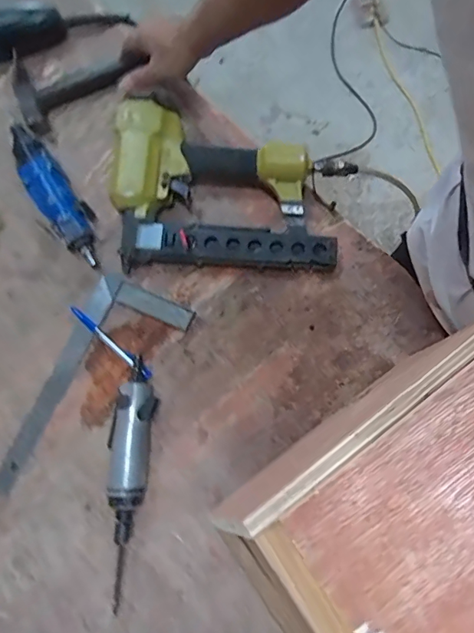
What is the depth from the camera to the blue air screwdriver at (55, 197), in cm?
61.9
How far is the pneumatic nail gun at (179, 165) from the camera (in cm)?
61.1
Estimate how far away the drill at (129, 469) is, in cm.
53.5
